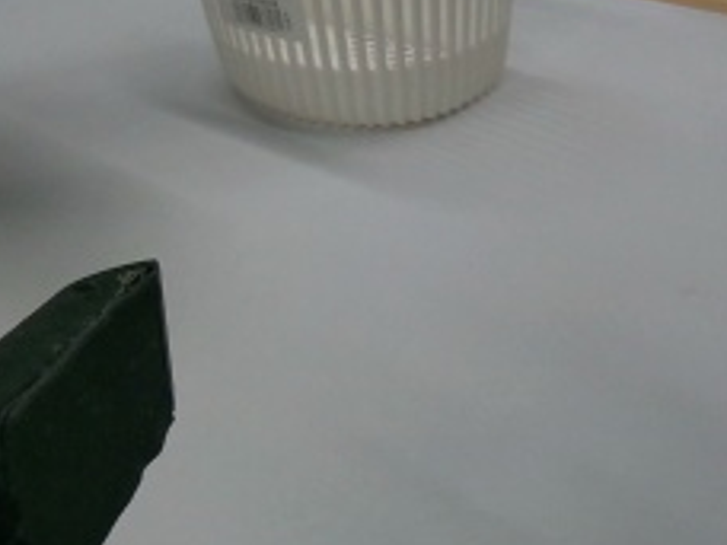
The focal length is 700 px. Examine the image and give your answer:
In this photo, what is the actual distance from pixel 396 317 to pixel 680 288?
0.307ft

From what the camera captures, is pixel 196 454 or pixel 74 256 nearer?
pixel 196 454

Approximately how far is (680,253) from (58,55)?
0.348 meters

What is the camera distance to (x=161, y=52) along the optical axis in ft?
1.281

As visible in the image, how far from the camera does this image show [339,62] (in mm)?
282

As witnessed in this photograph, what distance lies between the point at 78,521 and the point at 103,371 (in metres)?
0.016

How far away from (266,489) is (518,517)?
0.065 m

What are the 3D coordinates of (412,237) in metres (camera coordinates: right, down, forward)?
(0.018, -0.013, 0.254)

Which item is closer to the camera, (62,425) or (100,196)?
(62,425)

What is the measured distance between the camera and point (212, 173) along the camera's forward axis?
296 millimetres

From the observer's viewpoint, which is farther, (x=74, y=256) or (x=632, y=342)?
(x=74, y=256)

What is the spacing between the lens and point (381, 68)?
28.4cm

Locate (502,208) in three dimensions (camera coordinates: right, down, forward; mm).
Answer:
(53, -24, 261)

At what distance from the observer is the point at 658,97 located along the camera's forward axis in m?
0.310

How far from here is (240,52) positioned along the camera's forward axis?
1.015ft

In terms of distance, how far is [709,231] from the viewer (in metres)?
0.240

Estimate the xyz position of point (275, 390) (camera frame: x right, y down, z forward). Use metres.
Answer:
(-0.026, 0.035, 0.208)

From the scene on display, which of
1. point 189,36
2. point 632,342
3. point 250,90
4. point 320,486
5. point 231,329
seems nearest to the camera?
point 320,486

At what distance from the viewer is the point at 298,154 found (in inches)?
11.86

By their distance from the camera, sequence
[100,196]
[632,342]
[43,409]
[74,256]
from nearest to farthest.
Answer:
1. [43,409]
2. [632,342]
3. [74,256]
4. [100,196]

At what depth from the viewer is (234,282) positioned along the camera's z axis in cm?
24.5

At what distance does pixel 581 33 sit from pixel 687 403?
0.242 metres

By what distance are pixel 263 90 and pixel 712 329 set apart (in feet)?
0.699
